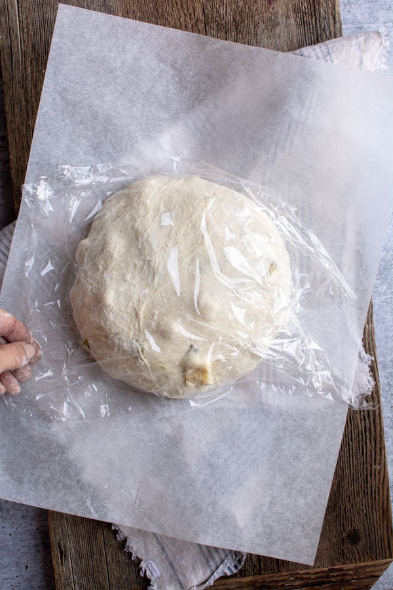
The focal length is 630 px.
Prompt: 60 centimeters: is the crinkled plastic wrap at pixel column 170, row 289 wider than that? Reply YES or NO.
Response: NO

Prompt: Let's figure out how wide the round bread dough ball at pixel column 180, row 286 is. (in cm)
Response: 17.8

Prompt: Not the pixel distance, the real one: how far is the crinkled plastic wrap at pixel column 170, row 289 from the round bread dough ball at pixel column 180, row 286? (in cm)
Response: 0.8

